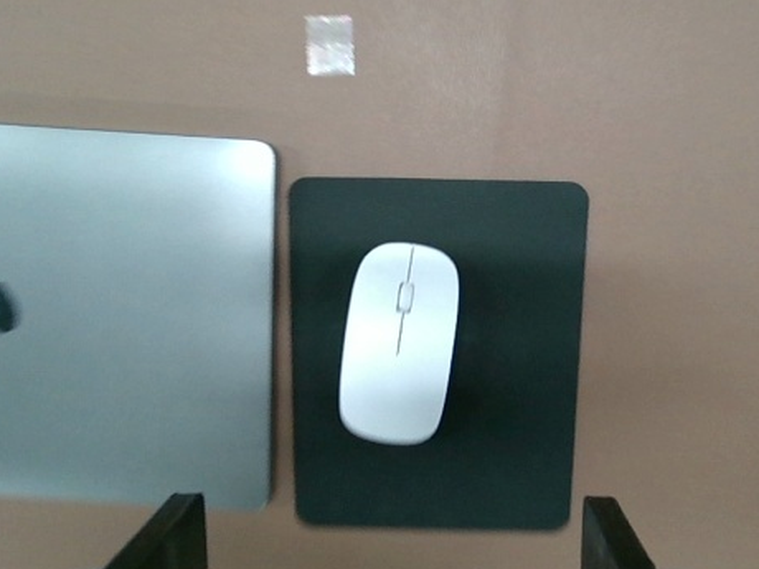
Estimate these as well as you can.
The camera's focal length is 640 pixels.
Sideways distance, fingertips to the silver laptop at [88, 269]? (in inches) 7.0 in left
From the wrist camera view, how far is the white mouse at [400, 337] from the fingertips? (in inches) ~7.4 in
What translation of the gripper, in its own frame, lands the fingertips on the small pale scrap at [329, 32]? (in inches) 1.8 in left, 6.7 in up, 7.3 in forward
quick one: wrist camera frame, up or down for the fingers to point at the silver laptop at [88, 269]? up
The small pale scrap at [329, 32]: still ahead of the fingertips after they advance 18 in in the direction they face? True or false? false
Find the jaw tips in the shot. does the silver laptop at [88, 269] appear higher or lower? higher
